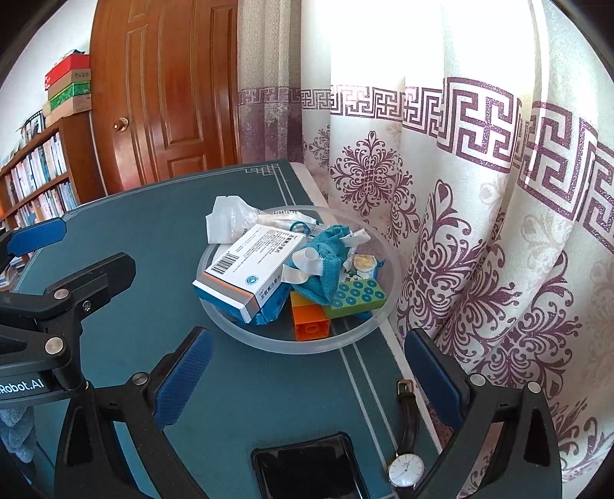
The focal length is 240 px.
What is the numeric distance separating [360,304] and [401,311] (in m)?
0.04

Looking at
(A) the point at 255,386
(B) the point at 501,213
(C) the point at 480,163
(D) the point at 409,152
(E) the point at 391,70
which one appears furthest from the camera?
(E) the point at 391,70

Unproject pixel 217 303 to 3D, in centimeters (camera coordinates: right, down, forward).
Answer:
(-7.7, 3.7, 18.8)

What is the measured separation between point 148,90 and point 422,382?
1.25m

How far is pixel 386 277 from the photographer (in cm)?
25.3

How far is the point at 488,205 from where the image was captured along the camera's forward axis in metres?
0.11

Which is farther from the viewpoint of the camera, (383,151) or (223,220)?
(383,151)

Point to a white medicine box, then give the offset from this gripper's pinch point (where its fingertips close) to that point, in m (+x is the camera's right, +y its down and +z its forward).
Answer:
(253,265), offset (-0.049, -0.032, 0.077)

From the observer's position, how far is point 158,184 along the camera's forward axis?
20.46 inches

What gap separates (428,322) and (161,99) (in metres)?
1.20

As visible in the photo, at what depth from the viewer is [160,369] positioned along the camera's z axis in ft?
0.22

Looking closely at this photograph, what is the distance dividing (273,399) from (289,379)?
0.02m

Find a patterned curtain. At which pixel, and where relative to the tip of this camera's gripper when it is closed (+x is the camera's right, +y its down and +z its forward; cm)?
[480, 192], offset (9.9, -7.6, -2.2)

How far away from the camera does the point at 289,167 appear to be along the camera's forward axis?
56.2 cm

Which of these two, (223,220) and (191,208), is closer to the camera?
(223,220)

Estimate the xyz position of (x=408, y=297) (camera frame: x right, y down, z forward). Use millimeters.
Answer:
(88, 33, 192)

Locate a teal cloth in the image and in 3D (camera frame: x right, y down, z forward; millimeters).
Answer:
(326,265), at (14, 4, 177)

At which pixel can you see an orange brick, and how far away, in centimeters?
(309, 321), 20.0 centimeters

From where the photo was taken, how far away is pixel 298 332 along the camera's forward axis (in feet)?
0.69

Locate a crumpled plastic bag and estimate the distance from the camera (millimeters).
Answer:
[226,219], 255 millimeters

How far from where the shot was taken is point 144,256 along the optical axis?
0.31m

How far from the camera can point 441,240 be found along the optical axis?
14.1 centimetres

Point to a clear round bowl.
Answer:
(238, 330)
